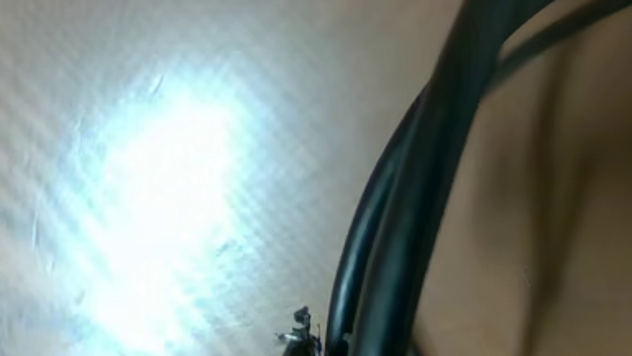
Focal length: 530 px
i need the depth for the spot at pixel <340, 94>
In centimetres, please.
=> 15 centimetres
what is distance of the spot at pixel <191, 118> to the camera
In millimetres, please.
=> 156 millimetres
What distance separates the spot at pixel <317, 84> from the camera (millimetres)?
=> 146 millimetres
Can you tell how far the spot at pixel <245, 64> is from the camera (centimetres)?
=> 15 centimetres
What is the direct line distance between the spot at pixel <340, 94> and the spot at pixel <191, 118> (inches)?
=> 2 inches
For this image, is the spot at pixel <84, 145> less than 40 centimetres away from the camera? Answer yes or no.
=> yes
